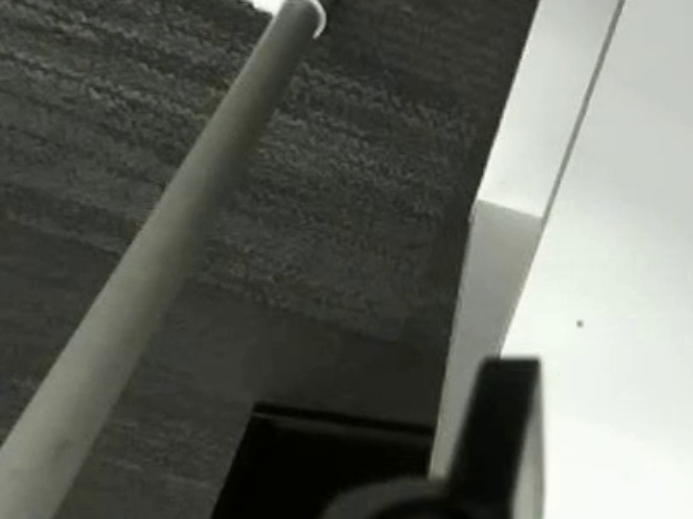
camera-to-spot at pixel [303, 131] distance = 113.2 centimetres
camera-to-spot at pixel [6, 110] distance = 117.4 centimetres
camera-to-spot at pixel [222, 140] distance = 84.8 centimetres
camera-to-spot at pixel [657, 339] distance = 33.1 centimetres
